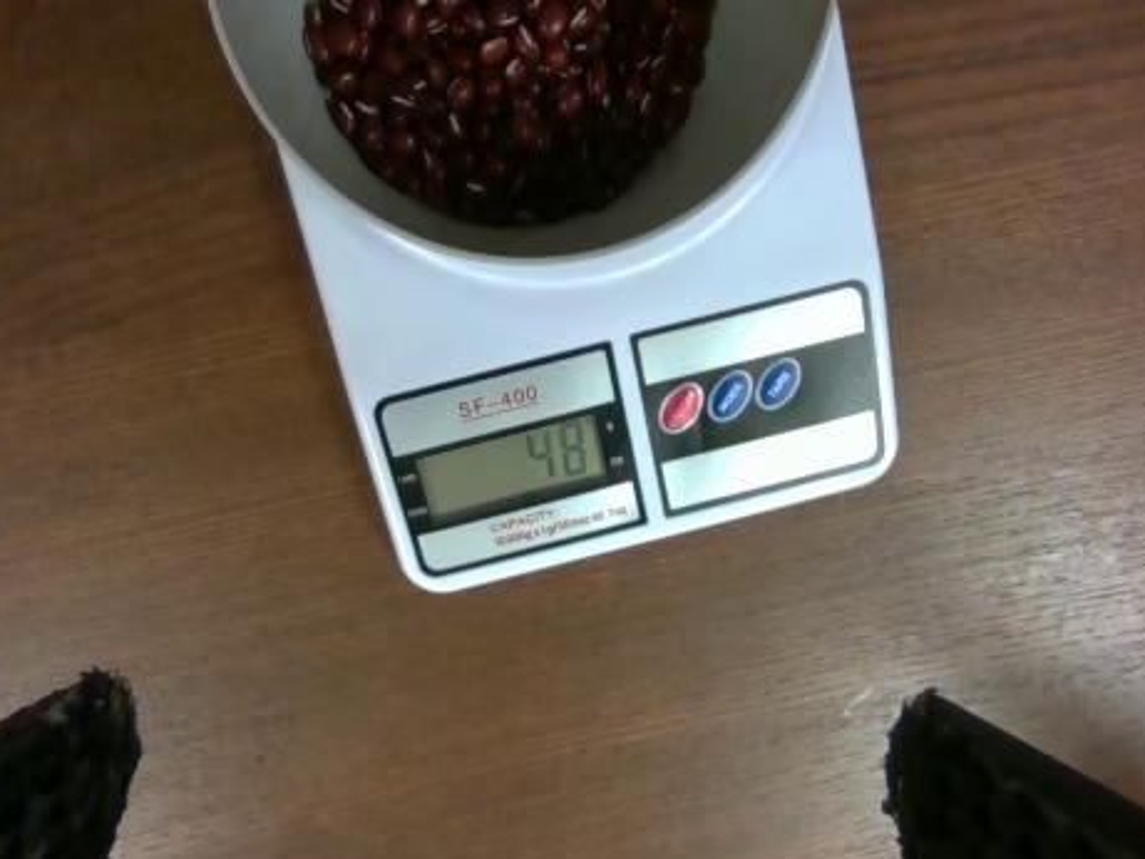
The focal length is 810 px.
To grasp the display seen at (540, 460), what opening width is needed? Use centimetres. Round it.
2 cm
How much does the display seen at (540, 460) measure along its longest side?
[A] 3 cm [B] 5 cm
B
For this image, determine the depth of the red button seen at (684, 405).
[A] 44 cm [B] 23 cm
B
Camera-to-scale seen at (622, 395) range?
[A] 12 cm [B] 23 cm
B
